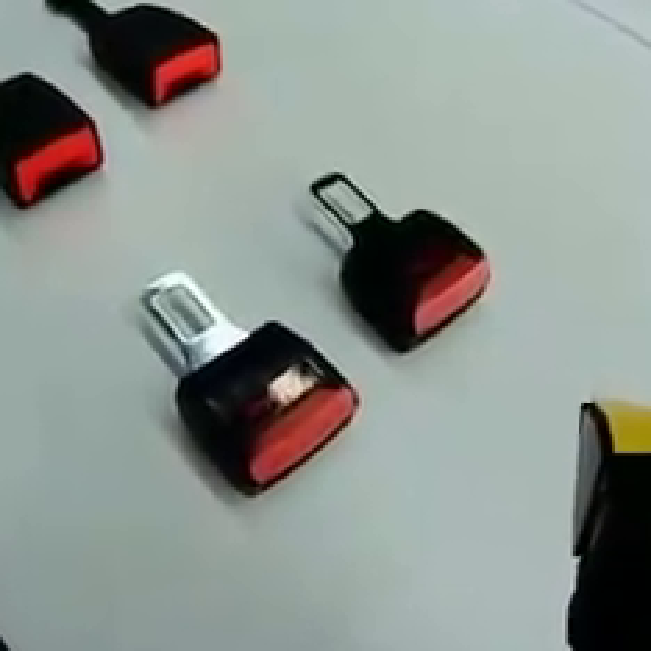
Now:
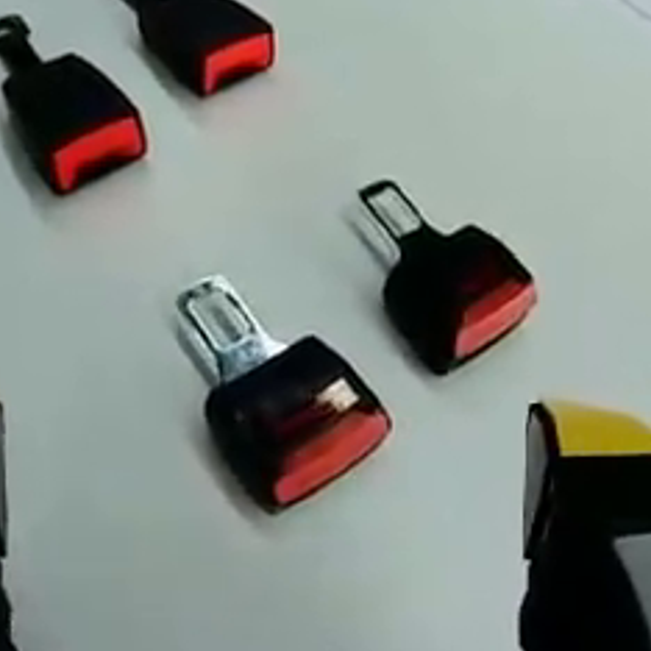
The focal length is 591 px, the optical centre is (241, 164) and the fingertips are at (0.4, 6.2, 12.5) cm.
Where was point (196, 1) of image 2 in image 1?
[142, 17]
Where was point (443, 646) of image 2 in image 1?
[430, 626]
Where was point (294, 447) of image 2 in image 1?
[265, 428]
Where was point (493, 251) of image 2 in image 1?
[444, 232]
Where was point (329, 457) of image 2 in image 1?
[300, 436]
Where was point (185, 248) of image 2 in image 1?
[144, 249]
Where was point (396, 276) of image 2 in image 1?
[351, 262]
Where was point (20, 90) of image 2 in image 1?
out of view
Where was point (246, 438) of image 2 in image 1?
[218, 423]
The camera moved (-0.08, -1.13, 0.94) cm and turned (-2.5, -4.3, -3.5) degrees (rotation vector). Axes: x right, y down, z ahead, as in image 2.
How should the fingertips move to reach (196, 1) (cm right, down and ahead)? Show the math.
Same point in image 1: (142, 17)
Lens distortion: small
With the camera's turn undone = (142, 17) rotated by (2.5, 4.3, 3.5) degrees = (196, -14)
Parallax in y = -14 - 1 = -15 px
Pixels from centre = -14 - 164 = -178 px
Depth = (focal length * move down - pixels from centre * move ahead) / parallax = (591 * (-1.13) - (-178) * 0.94) / (-15) = (-667.83 - (-167.32)) / (-15) = -500.51 / (-15) = 33.4 cm
Right of the camera ~ -2.6 cm
Down from the camera ~ -9.5 cm
Offset = (right, down, depth) - fingertips = (-2.6, -9.5, 33.4) - (0.4, 6.2, 12.5) = (-3.0, -15.7, 20.9) cm
Would the fingertips close on that exact spot? no
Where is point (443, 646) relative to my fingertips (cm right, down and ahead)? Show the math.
Same point in image 1: (430, 626)
Lens distortion: too large to triangulate
Depth by eye ~ 13.8 cm
Right of the camera ~ 6.7 cm
Down from the camera ~ 16.0 cm
Offset = (right, down, depth) - fingertips = (6.7, 16.0, 13.8) - (0.4, 6.2, 12.5) = (6.3, 9.8, 1.3) cm
Would the fingertips close on that exact spot? no
